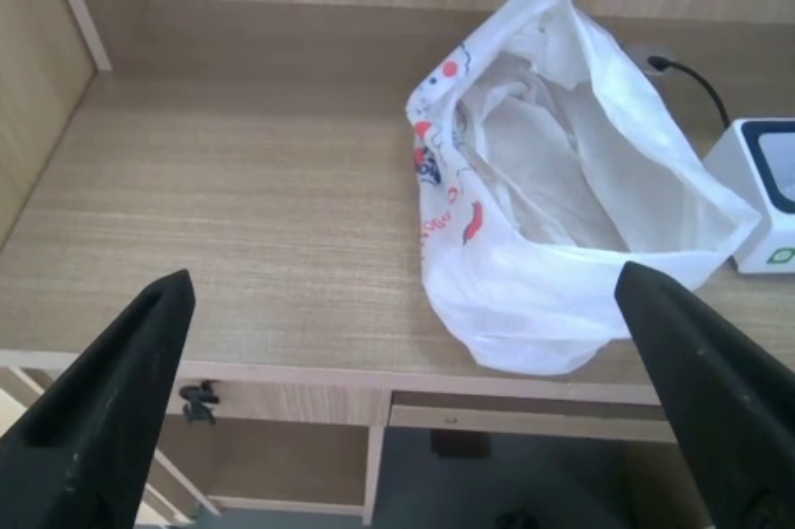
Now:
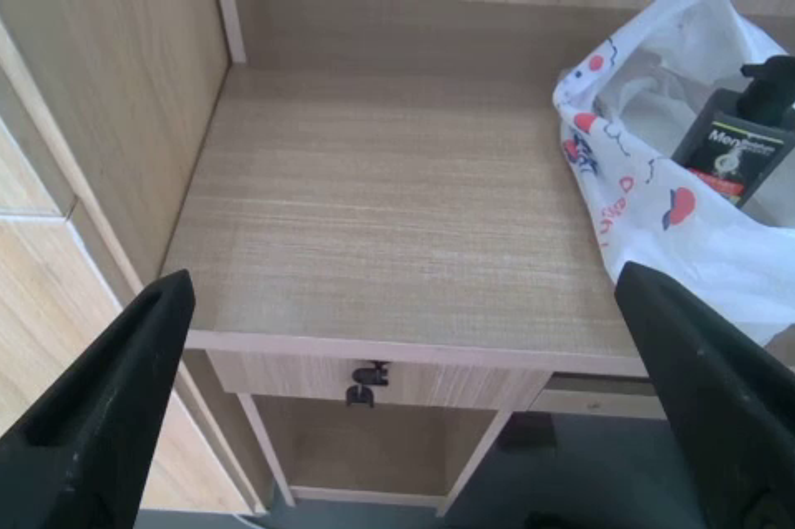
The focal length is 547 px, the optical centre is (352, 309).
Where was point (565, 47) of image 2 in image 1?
[444, 51]
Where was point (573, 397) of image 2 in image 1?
[428, 412]
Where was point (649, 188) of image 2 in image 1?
[461, 200]
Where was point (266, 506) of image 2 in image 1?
[190, 516]
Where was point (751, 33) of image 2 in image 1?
[591, 37]
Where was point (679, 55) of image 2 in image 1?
[543, 59]
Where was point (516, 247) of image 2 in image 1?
[351, 260]
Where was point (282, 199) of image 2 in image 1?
[119, 213]
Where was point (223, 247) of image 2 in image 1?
[48, 263]
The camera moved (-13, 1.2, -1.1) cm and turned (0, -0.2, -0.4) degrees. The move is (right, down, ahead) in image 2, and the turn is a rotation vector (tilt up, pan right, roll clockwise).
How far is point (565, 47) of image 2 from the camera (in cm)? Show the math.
Same point in image 1: (444, 51)
Lens distortion: small
Without the rotation = (444, 51) rotated by (0, 0.2, 0.4) degrees = (448, 52)
Shift in x = 448 - 565 = -117 px
Pixels from centre = 448 - 352 = 96 px
Depth = (focal length × move right - pixels from centre × move ahead) / shift = (547 × (-13) - 96 × (-1.1)) / (-117) = (-7111 - (-105.6)) / (-117) = -7005.4 / (-117) = 59.9 cm
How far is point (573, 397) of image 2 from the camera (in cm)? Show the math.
Same point in image 1: (428, 412)
Lens distortion: small
Without the rotation = (428, 412) rotated by (0, 0.2, 0.4) degrees = (429, 413)
Shift in x = 429 - 573 = -144 px
Pixels from centre = 429 - 352 = 77 px
Depth = (focal length × move right - pixels from centre × move ahead) / shift = (547 × (-13) - 77 × (-1.1)) / (-144) = (-7111 - (-84.7)) / (-144) = -7026.3 / (-144) = 48.8 cm
